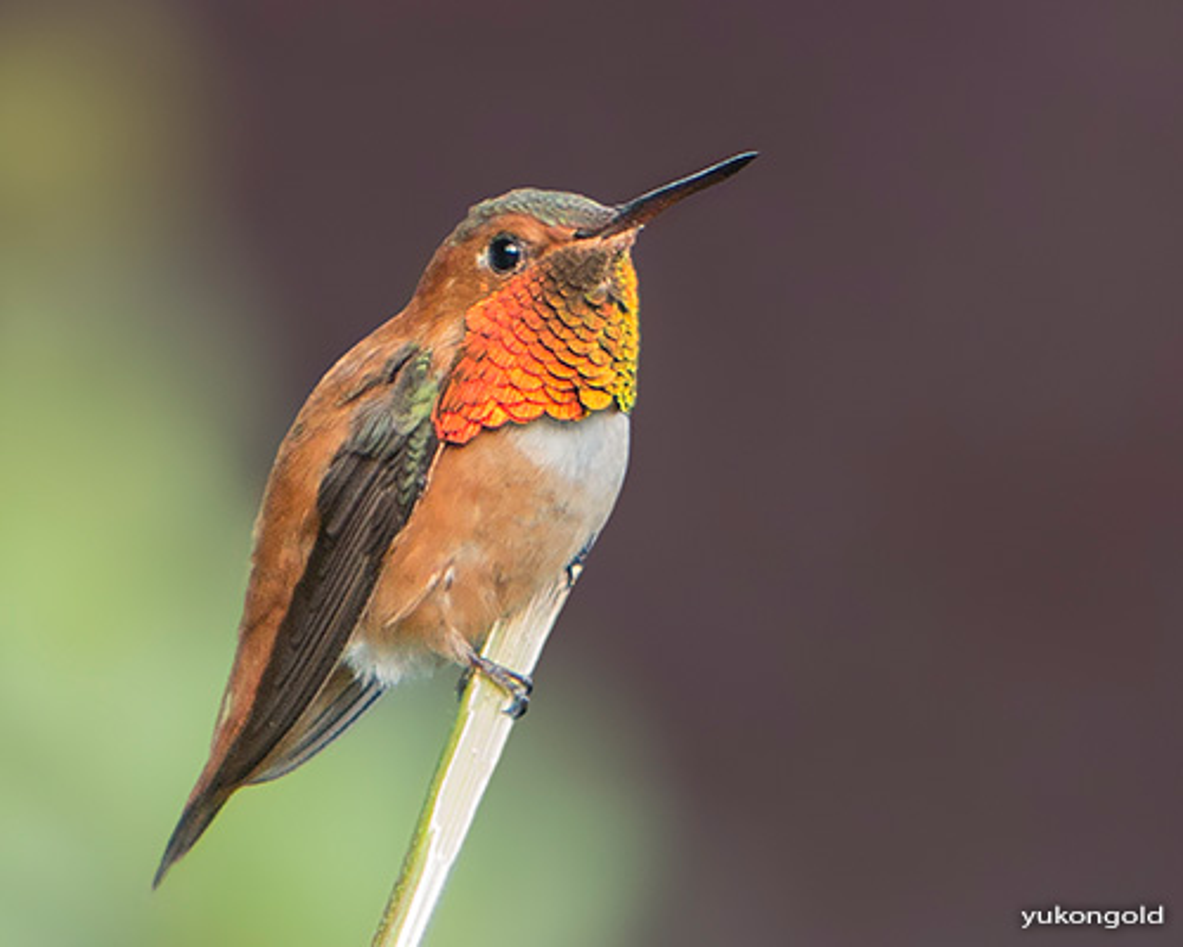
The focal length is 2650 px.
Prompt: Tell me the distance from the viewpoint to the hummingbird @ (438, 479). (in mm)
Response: Close to 224 mm.

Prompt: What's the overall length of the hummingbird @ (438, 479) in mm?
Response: Approximately 78 mm.

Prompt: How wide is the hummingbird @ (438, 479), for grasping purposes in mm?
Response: Maybe 26 mm.

